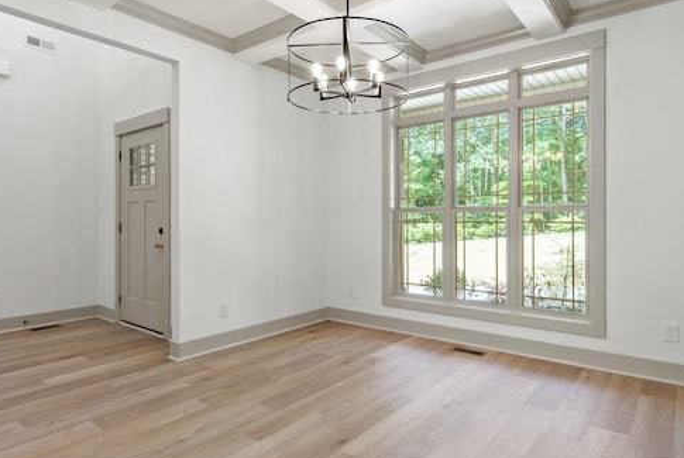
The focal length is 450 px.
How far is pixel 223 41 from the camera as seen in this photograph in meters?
4.16

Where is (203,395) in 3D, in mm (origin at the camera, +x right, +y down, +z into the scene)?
(-940, 1129, 3034)

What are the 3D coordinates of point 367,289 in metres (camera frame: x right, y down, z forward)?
(0.28, 0.68, 5.03)

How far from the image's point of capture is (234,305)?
4.32 m

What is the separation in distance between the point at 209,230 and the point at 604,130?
341cm

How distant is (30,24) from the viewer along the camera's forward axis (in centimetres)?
492

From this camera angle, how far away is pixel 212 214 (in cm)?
413

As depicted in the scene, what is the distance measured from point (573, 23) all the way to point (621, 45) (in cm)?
42

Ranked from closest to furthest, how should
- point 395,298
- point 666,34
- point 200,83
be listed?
1. point 666,34
2. point 200,83
3. point 395,298

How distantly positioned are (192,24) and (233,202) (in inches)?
63.2

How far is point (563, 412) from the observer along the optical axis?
282cm

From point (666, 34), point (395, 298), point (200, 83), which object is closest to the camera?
point (666, 34)

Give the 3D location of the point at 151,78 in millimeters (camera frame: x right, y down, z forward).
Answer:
(-1979, -1566, 4608)

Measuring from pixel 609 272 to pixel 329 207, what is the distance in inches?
116

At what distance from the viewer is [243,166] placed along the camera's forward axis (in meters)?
4.41

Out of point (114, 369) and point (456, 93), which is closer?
point (114, 369)

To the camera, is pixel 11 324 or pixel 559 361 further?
pixel 11 324

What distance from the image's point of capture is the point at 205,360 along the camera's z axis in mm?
3801

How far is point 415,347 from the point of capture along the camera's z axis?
419 cm

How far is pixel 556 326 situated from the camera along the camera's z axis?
3.80 m

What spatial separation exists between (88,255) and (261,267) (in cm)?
238

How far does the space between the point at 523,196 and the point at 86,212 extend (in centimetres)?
492

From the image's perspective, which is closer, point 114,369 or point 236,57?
point 114,369
